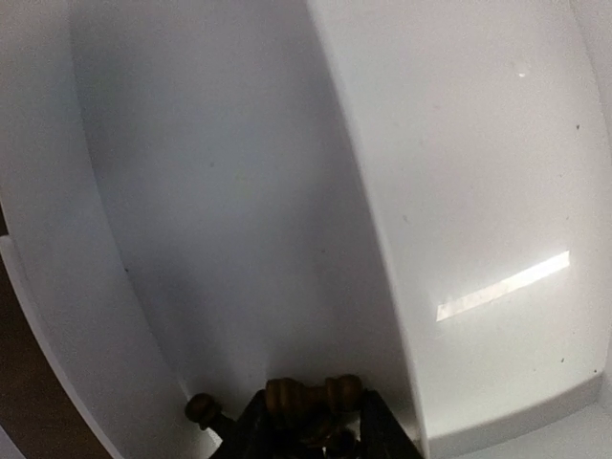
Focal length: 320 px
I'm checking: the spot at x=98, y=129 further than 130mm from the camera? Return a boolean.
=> false
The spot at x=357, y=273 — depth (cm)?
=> 8.4
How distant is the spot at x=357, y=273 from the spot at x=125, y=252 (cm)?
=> 7.1
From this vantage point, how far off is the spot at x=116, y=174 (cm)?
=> 8.5
